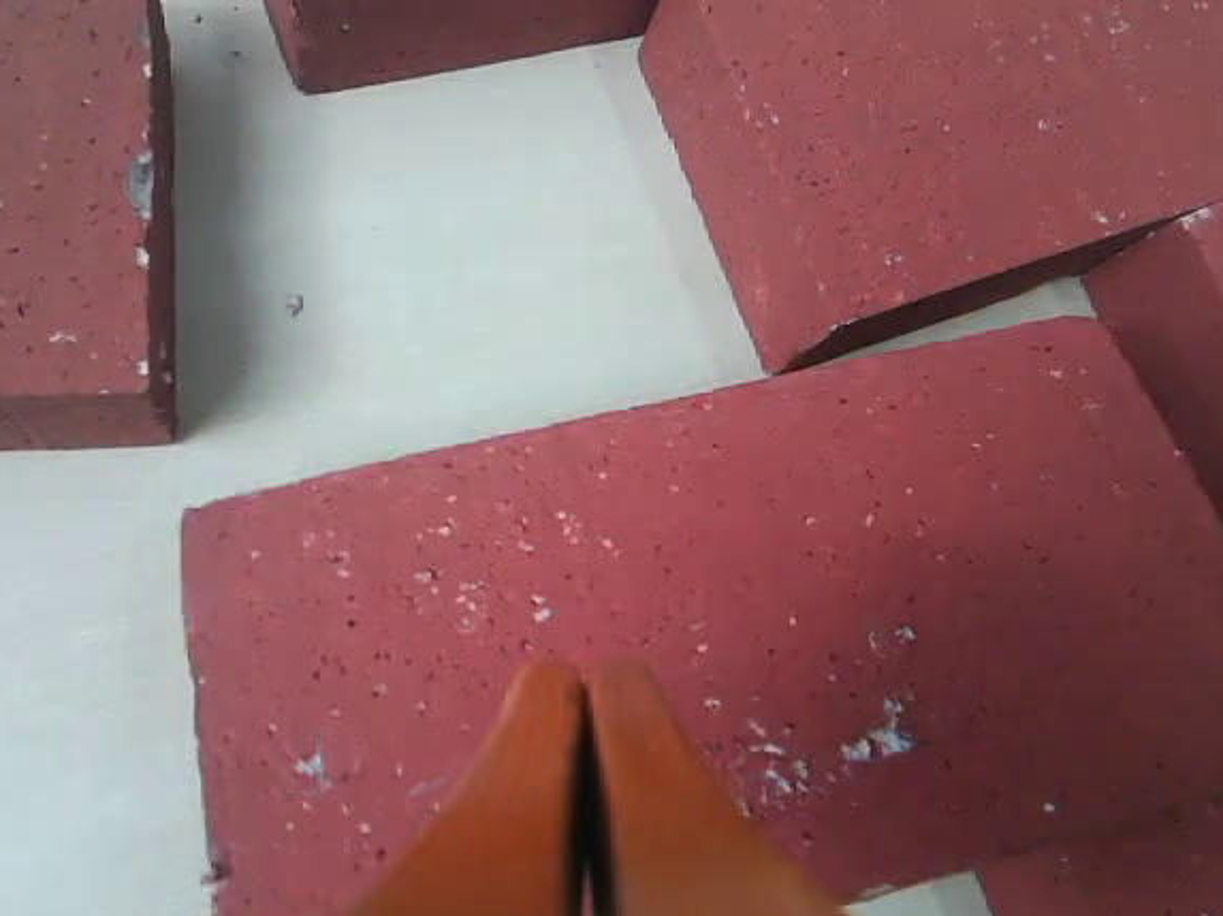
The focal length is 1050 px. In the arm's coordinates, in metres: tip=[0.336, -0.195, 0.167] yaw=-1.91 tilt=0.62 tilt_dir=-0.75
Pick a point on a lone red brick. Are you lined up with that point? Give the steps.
Lone red brick: pixel (20, 214)
Where the gripper would land if lowered vertically: (433, 712)
Offset right in the picture ≈ -0.096 m
Offset up in the picture ≈ 0.113 m
Picture right, in the arm's axes = (cos(yaw), sin(yaw)) = (cos(-1.91), sin(-1.91)) = (-0.333, -0.943)
Picture up, in the arm's axes = (-sin(yaw), cos(yaw)) = (0.943, -0.333)
Move = offset right · picture right + offset up · picture up = -0.096 · (-0.333, -0.943) + 0.113 · (0.943, -0.333) = (0.139, 0.053) m
New position = tip + move = (0.336, -0.195) + (0.139, 0.053) = (0.475, -0.142) m
Distance to move = √(0.139² + 0.053²) = 0.149 m
Lined up (within 0.02 m)? 0.149 ≥ 0.02, so no
